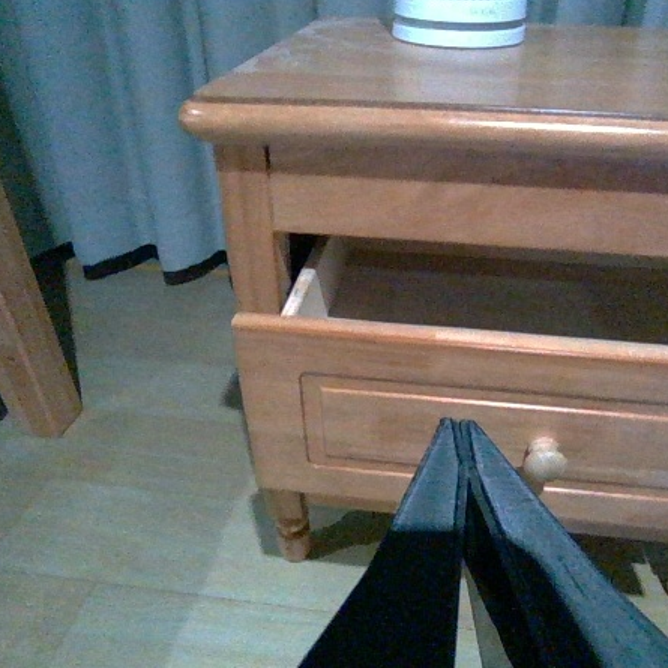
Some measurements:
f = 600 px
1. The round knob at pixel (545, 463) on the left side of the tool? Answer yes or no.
no
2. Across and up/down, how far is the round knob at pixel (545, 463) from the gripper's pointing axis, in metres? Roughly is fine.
right: 0.07 metres / down: 0.17 metres
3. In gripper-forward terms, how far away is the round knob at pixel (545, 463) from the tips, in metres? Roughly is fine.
roughly 0.18 metres
